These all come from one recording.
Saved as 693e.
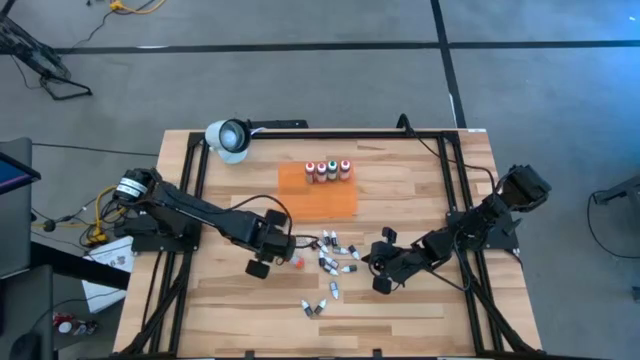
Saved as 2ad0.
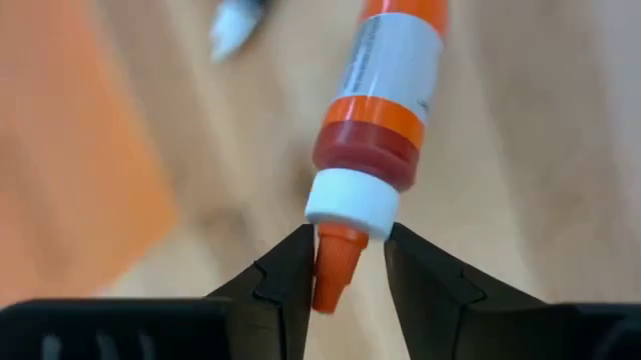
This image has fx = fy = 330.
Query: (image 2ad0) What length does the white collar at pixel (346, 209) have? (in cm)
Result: 2.5cm
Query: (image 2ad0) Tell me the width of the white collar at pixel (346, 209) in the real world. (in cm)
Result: 1.5cm
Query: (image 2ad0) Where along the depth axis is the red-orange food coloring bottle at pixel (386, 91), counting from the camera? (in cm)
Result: 9.6cm
